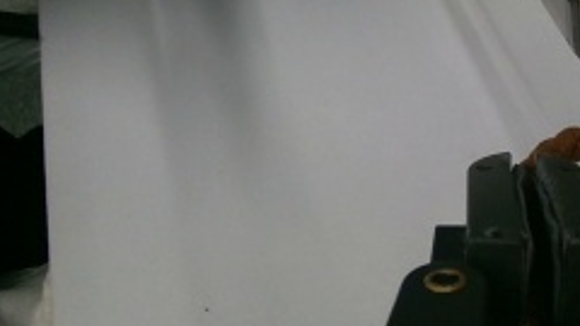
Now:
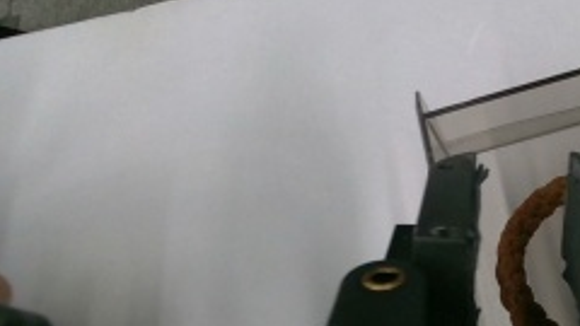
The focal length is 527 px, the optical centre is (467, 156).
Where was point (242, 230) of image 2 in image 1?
out of view
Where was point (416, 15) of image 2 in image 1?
out of view
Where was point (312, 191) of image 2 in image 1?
out of view
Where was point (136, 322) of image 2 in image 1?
out of view
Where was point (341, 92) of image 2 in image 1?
out of view
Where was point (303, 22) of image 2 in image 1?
out of view
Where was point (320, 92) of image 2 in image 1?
out of view
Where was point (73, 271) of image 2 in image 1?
out of view
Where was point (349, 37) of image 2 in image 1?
out of view
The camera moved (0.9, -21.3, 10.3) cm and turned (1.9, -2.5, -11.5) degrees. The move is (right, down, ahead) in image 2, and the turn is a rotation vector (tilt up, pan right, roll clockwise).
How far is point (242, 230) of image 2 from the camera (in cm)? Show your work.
In image 1: out of view, so can't triangulate
Estimated depth ~ 19.7 cm
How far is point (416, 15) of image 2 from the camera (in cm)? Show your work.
In image 1: out of view, so can't triangulate
Estimated depth ~ 22.9 cm
